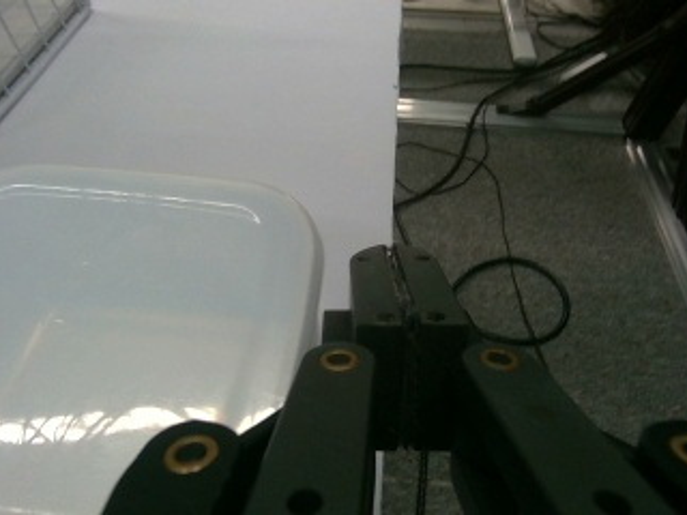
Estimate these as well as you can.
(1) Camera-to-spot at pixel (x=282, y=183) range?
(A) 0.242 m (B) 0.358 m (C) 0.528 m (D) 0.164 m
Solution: (A)
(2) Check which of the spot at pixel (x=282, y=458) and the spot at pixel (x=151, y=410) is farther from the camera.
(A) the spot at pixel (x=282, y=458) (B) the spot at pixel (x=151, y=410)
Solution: (B)
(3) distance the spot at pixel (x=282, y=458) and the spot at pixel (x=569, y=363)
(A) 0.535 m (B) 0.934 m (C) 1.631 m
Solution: (B)
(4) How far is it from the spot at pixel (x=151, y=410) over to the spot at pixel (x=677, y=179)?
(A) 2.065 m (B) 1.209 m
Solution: (B)
